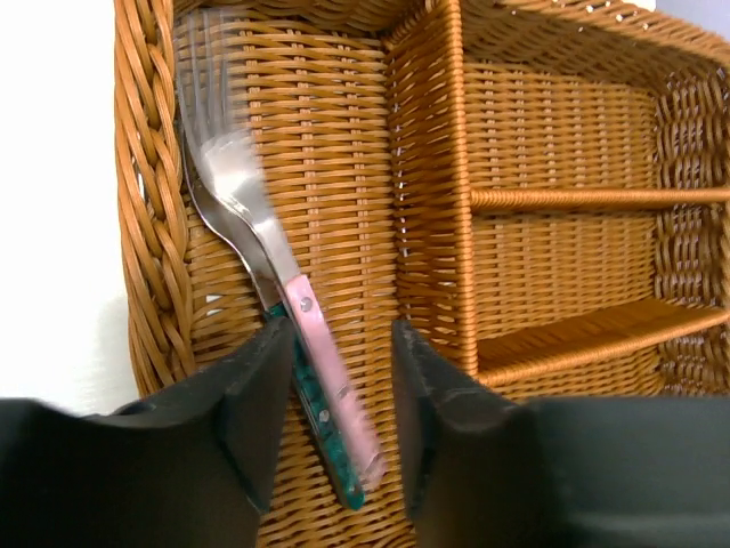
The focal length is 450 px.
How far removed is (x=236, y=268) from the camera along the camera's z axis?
198 mm

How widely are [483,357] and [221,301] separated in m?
0.139

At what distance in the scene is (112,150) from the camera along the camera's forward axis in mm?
178

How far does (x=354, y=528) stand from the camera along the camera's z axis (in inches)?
9.22

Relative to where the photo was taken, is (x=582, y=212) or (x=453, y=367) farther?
(x=582, y=212)

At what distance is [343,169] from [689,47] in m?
0.245

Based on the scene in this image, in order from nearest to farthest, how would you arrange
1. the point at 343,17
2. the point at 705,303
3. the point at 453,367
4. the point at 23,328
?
the point at 453,367 → the point at 23,328 → the point at 343,17 → the point at 705,303

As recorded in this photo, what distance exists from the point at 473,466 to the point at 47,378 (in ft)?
0.573

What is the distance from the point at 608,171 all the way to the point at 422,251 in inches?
7.85

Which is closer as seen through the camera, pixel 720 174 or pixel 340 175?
pixel 340 175

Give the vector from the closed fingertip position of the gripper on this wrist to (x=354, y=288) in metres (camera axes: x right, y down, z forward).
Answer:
(0.004, -0.012, 0.078)

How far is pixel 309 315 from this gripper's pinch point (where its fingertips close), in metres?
0.047

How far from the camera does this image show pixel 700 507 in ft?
0.096

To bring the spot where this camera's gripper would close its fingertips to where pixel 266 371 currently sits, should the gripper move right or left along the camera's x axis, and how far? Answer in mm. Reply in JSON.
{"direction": "left", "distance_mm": 18}

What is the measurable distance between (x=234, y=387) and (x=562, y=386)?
0.937ft

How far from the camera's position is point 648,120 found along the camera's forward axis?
1.142ft

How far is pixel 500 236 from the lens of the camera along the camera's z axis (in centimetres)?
27.9

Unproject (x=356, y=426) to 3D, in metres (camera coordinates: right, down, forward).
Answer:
(0.000, 0.070, 0.212)

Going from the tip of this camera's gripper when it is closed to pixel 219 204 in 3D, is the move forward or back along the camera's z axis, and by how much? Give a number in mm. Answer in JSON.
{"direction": "forward", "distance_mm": 35}

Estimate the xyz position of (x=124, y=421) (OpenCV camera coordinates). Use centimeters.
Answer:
(-3.2, 2.0, 6.2)

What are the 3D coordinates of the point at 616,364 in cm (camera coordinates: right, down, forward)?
(20.3, 6.7, 34.6)

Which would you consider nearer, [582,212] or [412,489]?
[412,489]

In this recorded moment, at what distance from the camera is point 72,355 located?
174mm

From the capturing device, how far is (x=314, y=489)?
0.730 ft

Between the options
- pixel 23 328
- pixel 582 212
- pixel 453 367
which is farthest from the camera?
pixel 582 212

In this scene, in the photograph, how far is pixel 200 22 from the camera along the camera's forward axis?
18.3 cm

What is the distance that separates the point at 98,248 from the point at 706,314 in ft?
1.227
